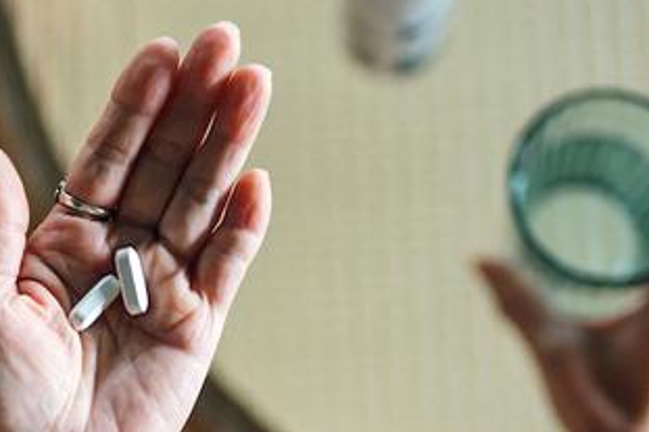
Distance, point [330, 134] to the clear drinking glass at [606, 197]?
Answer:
12.4 centimetres
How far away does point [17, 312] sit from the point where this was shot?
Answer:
I'd estimate 67.2 centimetres.
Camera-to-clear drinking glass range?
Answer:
I'd estimate 77.2 centimetres.
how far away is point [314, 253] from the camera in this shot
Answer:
I'd say 82.2 centimetres.
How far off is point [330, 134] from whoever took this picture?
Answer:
Point [330, 134] sits about 82.5 centimetres away.
